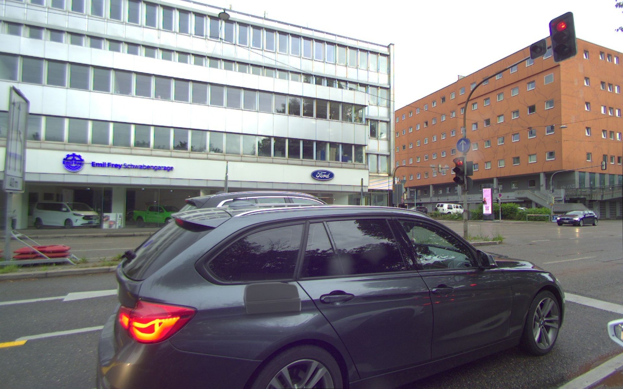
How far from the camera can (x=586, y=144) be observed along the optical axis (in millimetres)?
51754

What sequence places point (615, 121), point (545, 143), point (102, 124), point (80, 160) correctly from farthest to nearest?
point (615, 121) → point (545, 143) → point (102, 124) → point (80, 160)

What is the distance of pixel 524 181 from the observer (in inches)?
2248

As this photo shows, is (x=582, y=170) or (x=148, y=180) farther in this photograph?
(x=582, y=170)

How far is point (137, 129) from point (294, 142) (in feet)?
40.1

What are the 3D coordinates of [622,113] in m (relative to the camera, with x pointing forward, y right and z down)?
(59.56, 57.52, -14.97)

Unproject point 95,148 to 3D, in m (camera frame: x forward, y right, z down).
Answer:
(21.18, -14.45, -3.09)

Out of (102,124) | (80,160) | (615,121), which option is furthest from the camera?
(615,121)

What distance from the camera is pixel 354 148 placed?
94.3 ft

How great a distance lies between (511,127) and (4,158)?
65370mm

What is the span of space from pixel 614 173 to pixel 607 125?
8.01 m

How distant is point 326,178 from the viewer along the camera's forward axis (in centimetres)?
2738

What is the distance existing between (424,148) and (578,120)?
3023 cm

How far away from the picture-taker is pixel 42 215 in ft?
77.5

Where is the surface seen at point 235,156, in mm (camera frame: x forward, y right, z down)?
(24604, -6007, -3001)

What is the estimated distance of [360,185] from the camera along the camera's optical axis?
82.3 ft

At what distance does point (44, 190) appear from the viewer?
32.1m

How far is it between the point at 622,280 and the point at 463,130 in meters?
66.2

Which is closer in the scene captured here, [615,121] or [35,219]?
[35,219]

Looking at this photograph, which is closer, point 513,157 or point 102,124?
point 102,124

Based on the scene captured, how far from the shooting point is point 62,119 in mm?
20705

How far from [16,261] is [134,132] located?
68.4ft

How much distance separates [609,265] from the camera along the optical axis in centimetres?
785
